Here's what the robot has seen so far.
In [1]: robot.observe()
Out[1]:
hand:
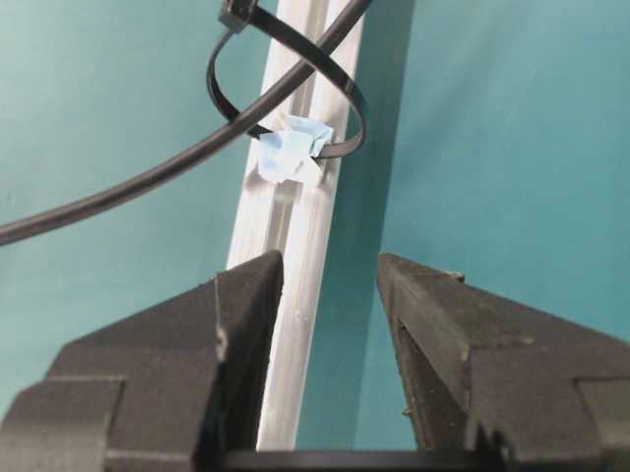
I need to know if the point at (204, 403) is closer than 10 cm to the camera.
Yes
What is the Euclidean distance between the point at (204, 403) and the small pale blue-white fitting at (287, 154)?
13.6 cm
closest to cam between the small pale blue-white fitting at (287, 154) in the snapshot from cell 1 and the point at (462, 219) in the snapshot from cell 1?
The small pale blue-white fitting at (287, 154) in the snapshot from cell 1
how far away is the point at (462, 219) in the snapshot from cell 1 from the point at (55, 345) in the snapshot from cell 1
14.5 cm
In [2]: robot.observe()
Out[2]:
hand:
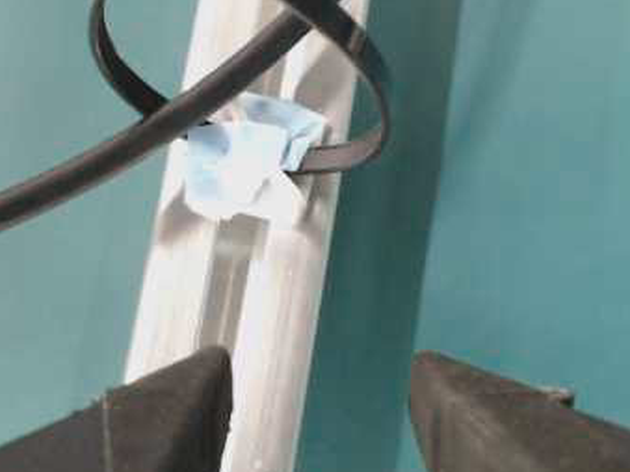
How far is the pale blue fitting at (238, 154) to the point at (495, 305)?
6.2 cm
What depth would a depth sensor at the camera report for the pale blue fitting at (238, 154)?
19.7 cm
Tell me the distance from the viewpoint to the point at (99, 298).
22.2 cm
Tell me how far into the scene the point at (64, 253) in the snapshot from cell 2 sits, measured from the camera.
22.4 cm
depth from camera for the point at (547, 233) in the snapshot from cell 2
23.5 cm
